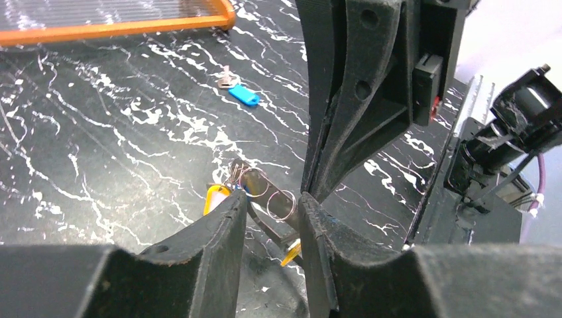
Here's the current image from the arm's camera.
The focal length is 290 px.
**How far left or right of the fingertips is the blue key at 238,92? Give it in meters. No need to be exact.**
0.05 m left

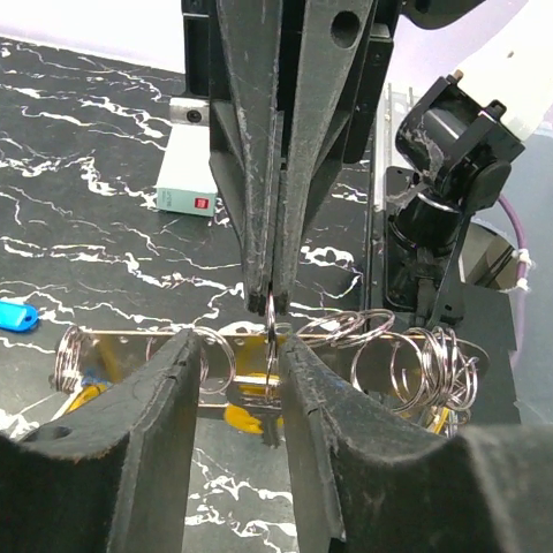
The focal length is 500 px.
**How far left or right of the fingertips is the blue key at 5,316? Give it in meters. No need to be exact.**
0.18 m left

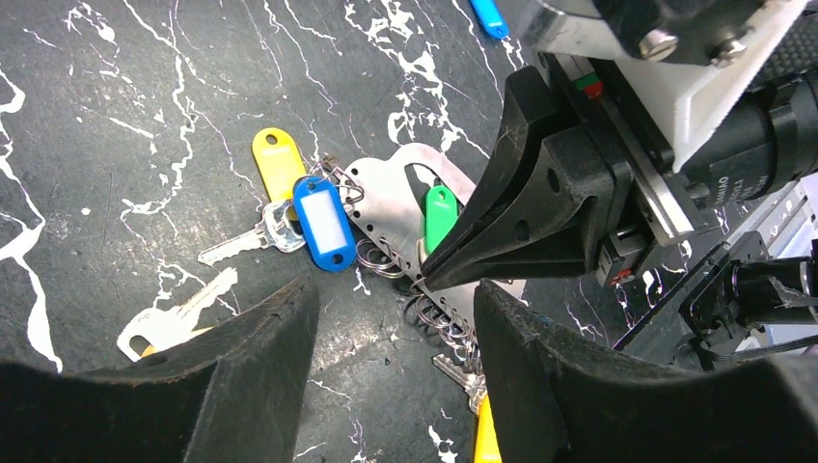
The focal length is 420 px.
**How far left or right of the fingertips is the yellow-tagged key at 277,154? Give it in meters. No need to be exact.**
0.06 m left

